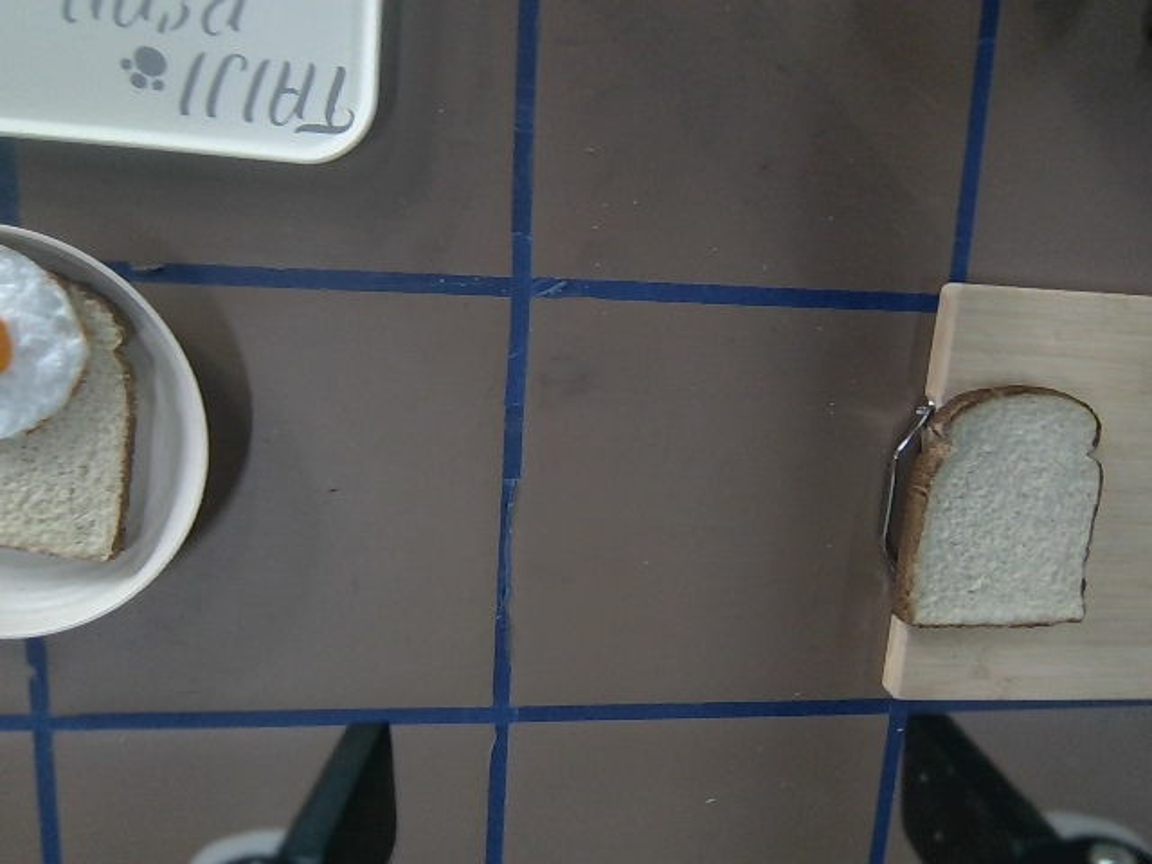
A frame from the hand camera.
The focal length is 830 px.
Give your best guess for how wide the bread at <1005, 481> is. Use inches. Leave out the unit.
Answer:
4.2
